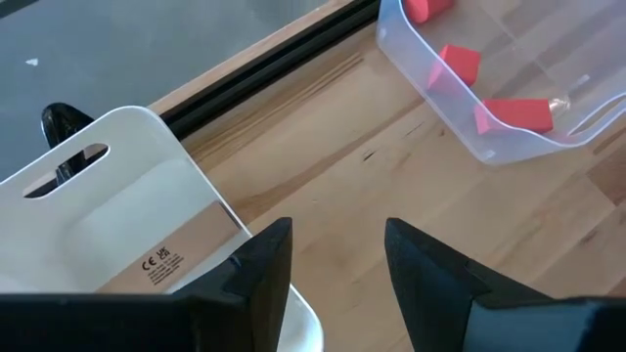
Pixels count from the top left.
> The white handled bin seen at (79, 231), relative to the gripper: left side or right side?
left
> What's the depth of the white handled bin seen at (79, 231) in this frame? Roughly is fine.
25 centimetres
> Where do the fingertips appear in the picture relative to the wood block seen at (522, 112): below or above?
below
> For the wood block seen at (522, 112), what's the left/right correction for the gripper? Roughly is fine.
17 centimetres to the right
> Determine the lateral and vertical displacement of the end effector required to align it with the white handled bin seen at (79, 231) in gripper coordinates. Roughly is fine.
20 centimetres to the left / 7 centimetres down
